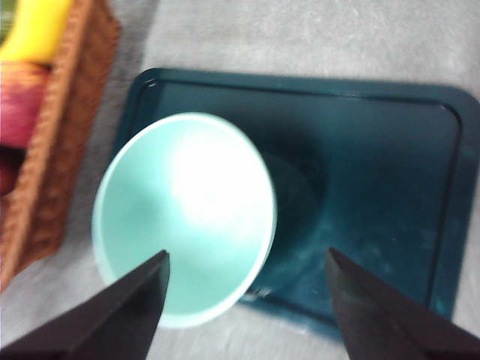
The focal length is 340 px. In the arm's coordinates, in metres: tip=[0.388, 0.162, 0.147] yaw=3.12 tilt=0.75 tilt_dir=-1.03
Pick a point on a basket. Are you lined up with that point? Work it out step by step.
Basket: pixel (35, 208)
Where the gripper would land, going straight down: (320, 262)
Gap right in the image ≈ -0.201 m
Gap up in the image ≈ 0.038 m
Image right, in the arm's axes = (cos(yaw), sin(yaw)) = (cos(3.12), sin(3.12)) = (-1.000, 0.022)
Image up, in the arm's axes = (-sin(yaw), cos(yaw)) = (-0.022, -1.000)
Move = gap right × image right + gap up × image up = -0.201 × (-1.000, 0.022) + 0.038 × (-0.022, -1.000) = (0.200, -0.042) m
Target = tip + move = (0.388, 0.162) + (0.200, -0.042) = (0.588, 0.120) m
Distance to move = √(0.200² + (-0.042)²) = 0.204 m
Lined up (within 0.02 m)? 0.204 ≥ 0.02, so no
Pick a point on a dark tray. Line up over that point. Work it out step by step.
Dark tray: pixel (372, 161)
Where the gripper would land, going straight down: (320, 262)
Gap right in the image ≈ 0.036 m
Gap up in the image ≈ 0.062 m
Image right, in the arm's axes = (cos(yaw), sin(yaw)) = (cos(3.12), sin(3.12)) = (-1.000, 0.022)
Image up, in the arm's axes = (-sin(yaw), cos(yaw)) = (-0.022, -1.000)
Move = gap right × image right + gap up × image up = 0.036 × (-1.000, 0.022) + 0.062 × (-0.022, -1.000) = (-0.037, -0.061) m
Target = tip + move = (0.388, 0.162) + (-0.037, -0.061) = (0.351, 0.101) m
Distance to move = √((-0.037)² + (-0.061)²) = 0.071 m
Lined up already (within 0.02 m)? 0.071 ≥ 0.02, so no
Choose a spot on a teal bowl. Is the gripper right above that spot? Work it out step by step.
Teal bowl: pixel (185, 190)
Where the gripper would land, going straight down: (320, 262)
Gap right in the image ≈ -0.097 m
Gap up in the image ≈ 0.051 m
Image right, in the arm's axes = (cos(yaw), sin(yaw)) = (cos(3.12), sin(3.12)) = (-1.000, 0.022)
Image up, in the arm's axes = (-sin(yaw), cos(yaw)) = (-0.022, -1.000)
Move = gap right × image right + gap up × image up = -0.097 × (-1.000, 0.022) + 0.051 × (-0.022, -1.000) = (0.096, -0.053) m
Target = tip + move = (0.388, 0.162) + (0.096, -0.053) = (0.484, 0.109) m
Distance to move = √(0.096² + (-0.053)²) = 0.110 m
Lined up (within 0.02 m)? 0.110 ≥ 0.02, so no
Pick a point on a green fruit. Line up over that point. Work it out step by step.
Green fruit: pixel (5, 20)
Where the gripper would land, going straight down: (320, 262)
Gap right in the image ≈ -0.257 m
Gap up in the image ≈ 0.208 m
Image right, in the arm's axes = (cos(yaw), sin(yaw)) = (cos(3.12), sin(3.12)) = (-1.000, 0.022)
Image up, in the arm's axes = (-sin(yaw), cos(yaw)) = (-0.022, -1.000)
Move = gap right × image right + gap up × image up = -0.257 × (-1.000, 0.022) + 0.208 × (-0.022, -1.000) = (0.252, -0.214) m
Target = tip + move = (0.388, 0.162) + (0.252, -0.214) = (0.640, -0.052) m
Distance to move = √(0.252² + (-0.214)²) = 0.331 m
Lined up already (within 0.02 m)? 0.331 ≥ 0.02, so no
